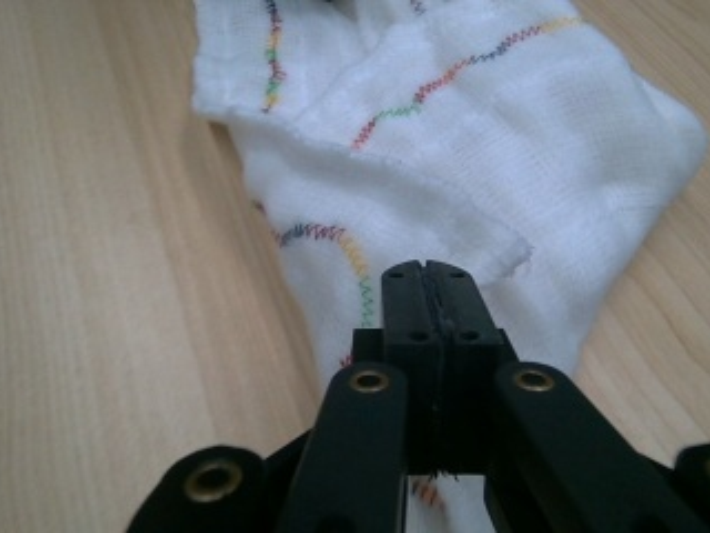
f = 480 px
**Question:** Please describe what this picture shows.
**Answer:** The picture shows a black gripper with its jaws closed in front of a crumpled white cloth with multicoloured stitching, which lies on a light wood-grain surface.

**Question:** From where this photo was taken, how far away is the spot at <613, 265> (cm)?
**Answer:** approx. 15.0 cm

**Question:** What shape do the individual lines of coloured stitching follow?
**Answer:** The stitching follows a zigzag shape.

**Question:** Need to know the nearer one: the cloth at pixel <469, 134> or the spot at <442, 343>.
**Answer:** the spot at <442, 343>

**Question:** Nearer to camera: the spot at <427, 365>, or the spot at <114, 429>?
**Answer:** the spot at <427, 365>

**Question:** The spot at <258, 254> is how far from the camera (cm)?
**Answer:** approx. 16.0 cm

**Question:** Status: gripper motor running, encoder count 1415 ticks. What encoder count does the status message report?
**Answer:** 1415 ticks

